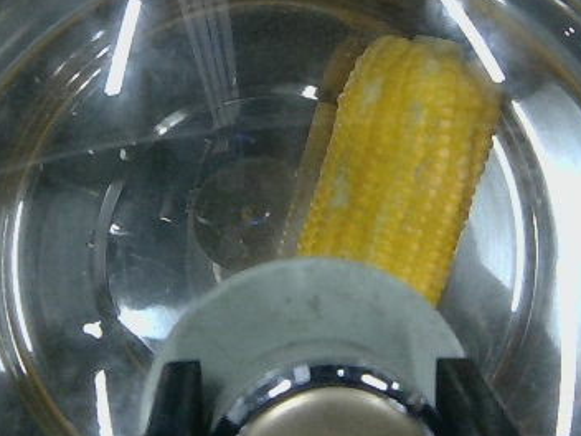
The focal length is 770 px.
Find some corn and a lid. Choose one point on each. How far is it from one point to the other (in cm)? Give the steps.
Corn: pixel (416, 116), depth ≈ 23.6 cm
Lid: pixel (80, 156), depth ≈ 25.5 cm
Difference across the image ≈ 10.9 cm
Depth difference = 25.5 − 23.6 = 1.9 cm
Total distance = √(difference across the image² + depth difference²) = √(10.9² + 1.9²) = 11.1 cm
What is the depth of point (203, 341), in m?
0.156
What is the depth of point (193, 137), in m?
0.285
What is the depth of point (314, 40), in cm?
26.3
